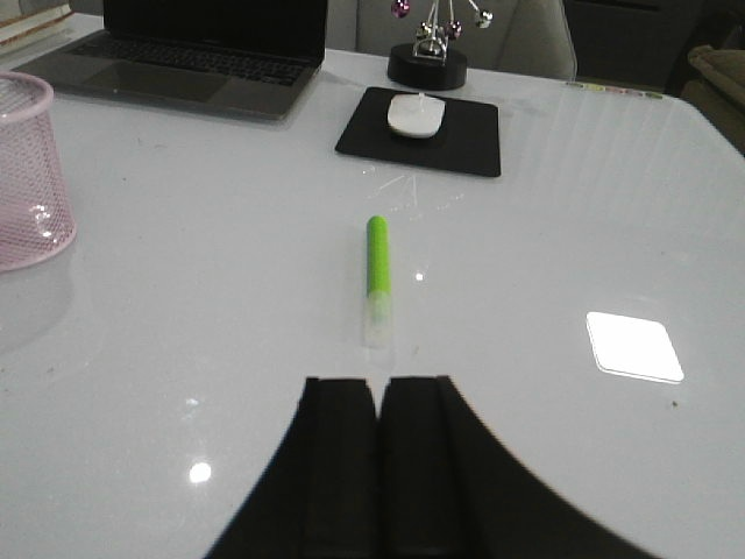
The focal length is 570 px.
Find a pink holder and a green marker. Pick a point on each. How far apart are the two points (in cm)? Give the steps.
Pink holder: at (29, 169), depth ≈ 35.1 cm
Green marker: at (378, 278), depth ≈ 38.2 cm
Gap in the image plane ≈ 22.3 cm
Depth gap = 38.2 - 35.1 = 3.1 cm
Distance = sqrt(gap in the image plane^2 + depth gap^2) = sqrt(22.3^2 + 3.1^2) = 22.5 cm
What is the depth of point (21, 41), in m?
0.715
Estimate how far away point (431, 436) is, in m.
0.096
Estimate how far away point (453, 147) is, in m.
0.604
